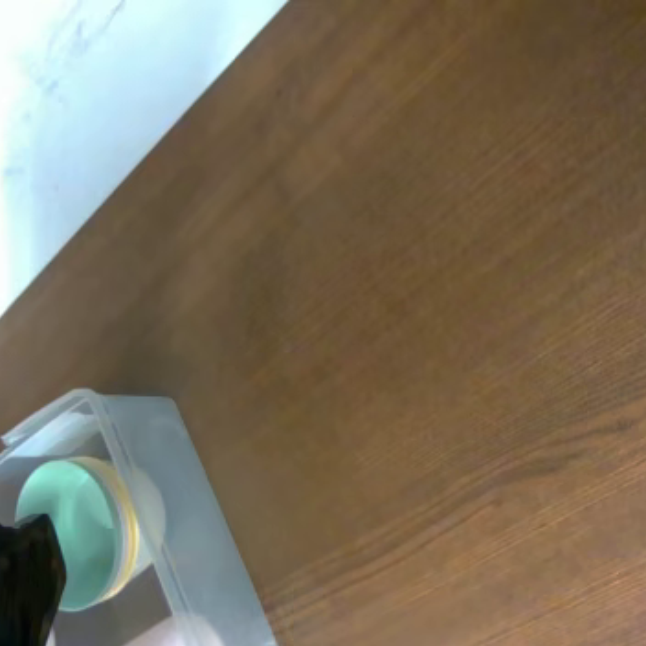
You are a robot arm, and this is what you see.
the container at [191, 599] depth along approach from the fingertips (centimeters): 23.5
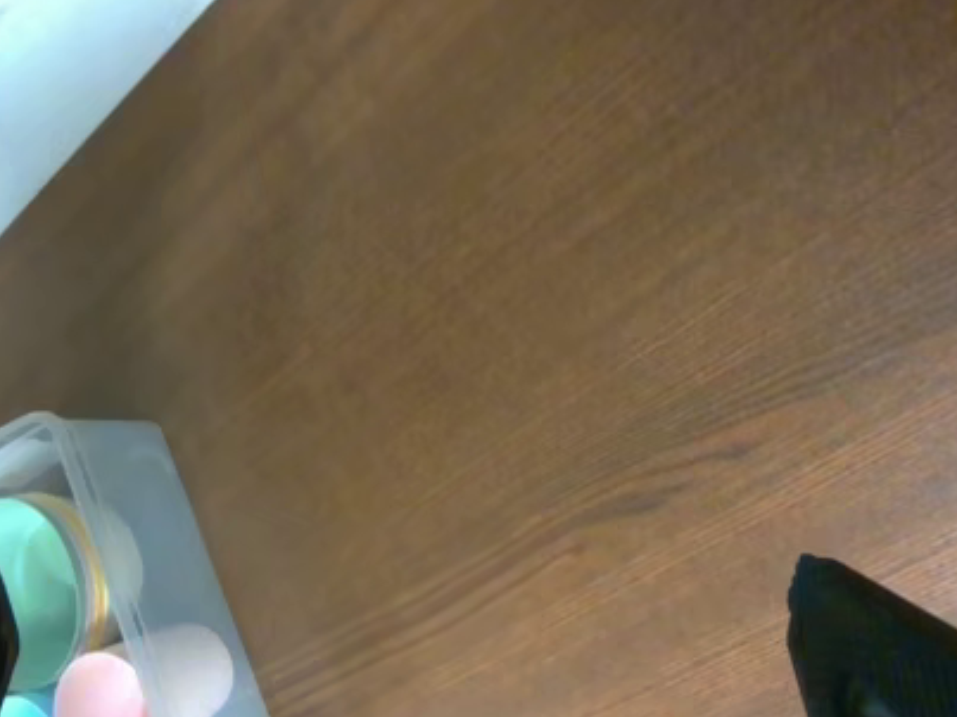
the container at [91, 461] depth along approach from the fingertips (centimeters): 30.2
